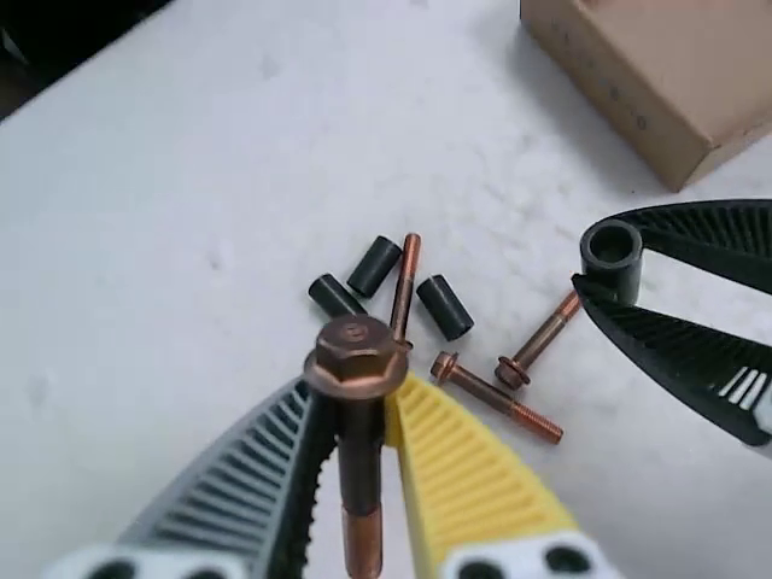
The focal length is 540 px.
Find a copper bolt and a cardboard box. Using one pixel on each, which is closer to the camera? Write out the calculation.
Copper bolt: at (446, 368), depth ≈ 31.4 cm
Cardboard box: at (677, 71), depth ≈ 36.8 cm
Compare the depths: 31.4 < 36.8
Closer: copper bolt
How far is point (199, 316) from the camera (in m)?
0.376
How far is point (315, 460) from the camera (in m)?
0.105
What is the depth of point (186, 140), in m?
0.433
